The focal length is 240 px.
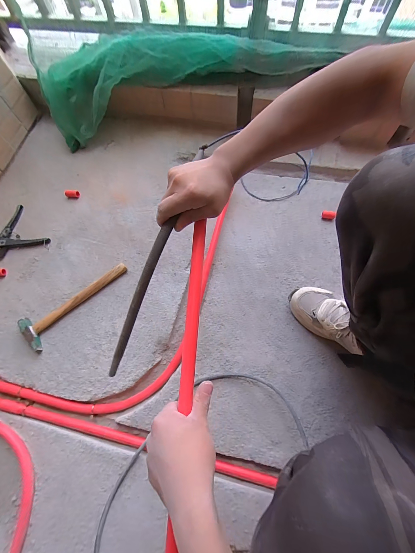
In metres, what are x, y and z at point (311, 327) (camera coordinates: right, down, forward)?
(0.254, 0.125, 0.581)

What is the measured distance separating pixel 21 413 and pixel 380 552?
2.363ft

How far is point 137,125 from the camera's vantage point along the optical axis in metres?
0.852

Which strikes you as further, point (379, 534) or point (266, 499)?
point (266, 499)

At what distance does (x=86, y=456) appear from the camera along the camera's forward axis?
1.738ft

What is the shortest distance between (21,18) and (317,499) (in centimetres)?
119.3

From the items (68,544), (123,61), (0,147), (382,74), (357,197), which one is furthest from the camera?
(0,147)

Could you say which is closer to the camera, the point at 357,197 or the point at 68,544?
the point at 357,197

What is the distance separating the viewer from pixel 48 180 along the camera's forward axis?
814 mm

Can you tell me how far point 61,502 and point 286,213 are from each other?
0.893 m

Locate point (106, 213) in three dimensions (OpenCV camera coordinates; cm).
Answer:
(-32.0, -20.2, 75.8)

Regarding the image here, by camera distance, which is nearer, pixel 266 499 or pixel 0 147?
pixel 266 499

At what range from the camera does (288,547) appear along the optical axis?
0.139 m

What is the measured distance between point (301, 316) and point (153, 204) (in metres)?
0.551

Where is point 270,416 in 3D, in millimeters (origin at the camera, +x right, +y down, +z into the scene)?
(143, 320, 541)

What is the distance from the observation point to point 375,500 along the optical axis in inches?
5.64

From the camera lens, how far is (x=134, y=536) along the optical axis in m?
0.476

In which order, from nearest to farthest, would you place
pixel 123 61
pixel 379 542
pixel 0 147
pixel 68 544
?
pixel 379 542, pixel 68 544, pixel 123 61, pixel 0 147

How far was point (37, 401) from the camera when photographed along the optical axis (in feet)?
1.916

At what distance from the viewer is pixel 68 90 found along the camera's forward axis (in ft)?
2.474

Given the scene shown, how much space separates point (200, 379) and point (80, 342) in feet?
1.072

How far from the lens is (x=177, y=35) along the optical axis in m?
0.666

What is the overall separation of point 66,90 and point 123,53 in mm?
214
